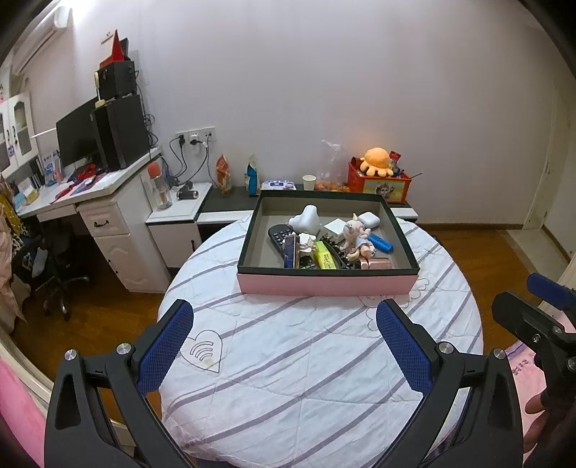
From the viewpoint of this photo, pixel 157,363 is 2.7 inches away.
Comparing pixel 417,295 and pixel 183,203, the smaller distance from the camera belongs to pixel 417,295.
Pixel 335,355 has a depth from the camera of 10.2 inches.
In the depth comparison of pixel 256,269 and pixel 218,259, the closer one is pixel 256,269.
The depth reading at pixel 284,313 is 12.4 inches.
